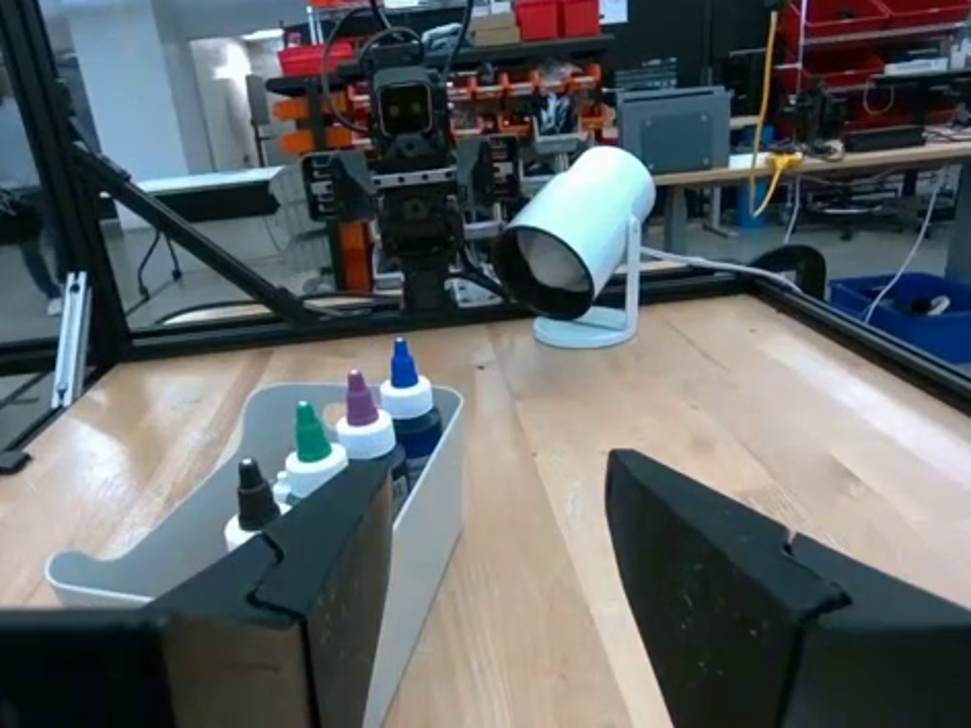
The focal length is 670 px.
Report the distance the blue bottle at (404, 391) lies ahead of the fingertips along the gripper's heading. 20.7 cm
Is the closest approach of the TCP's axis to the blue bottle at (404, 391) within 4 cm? no
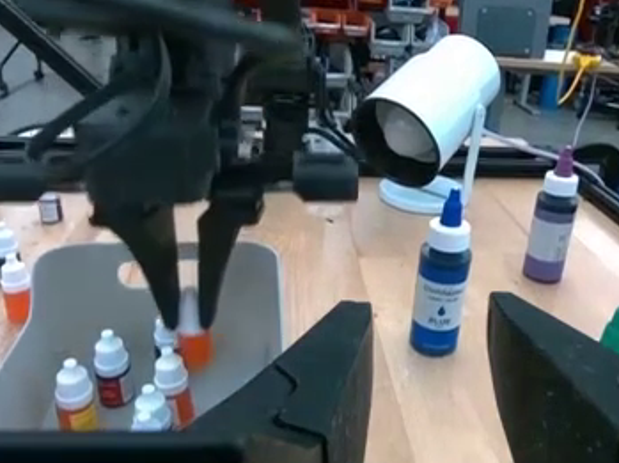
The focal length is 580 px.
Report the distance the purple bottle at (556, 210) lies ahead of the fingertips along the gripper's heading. 33.2 cm
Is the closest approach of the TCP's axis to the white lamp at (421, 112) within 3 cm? no
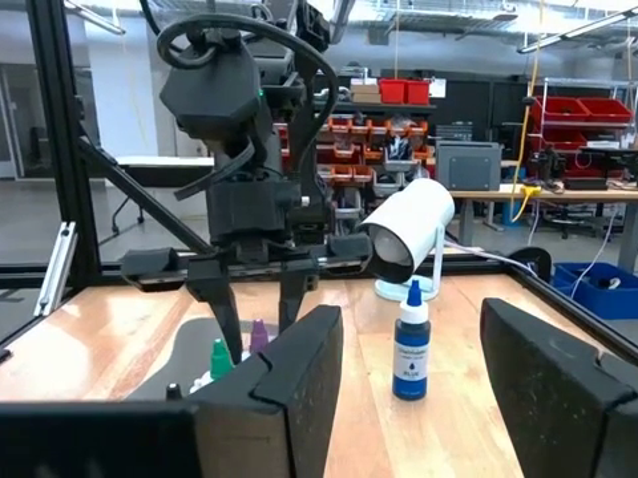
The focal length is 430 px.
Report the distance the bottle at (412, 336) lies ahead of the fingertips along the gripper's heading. 23.6 cm
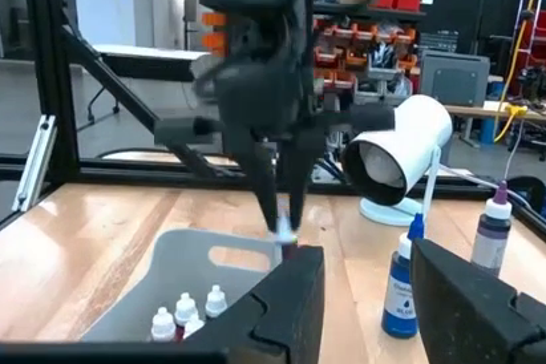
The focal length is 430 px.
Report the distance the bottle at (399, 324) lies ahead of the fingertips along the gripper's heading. 21.1 cm
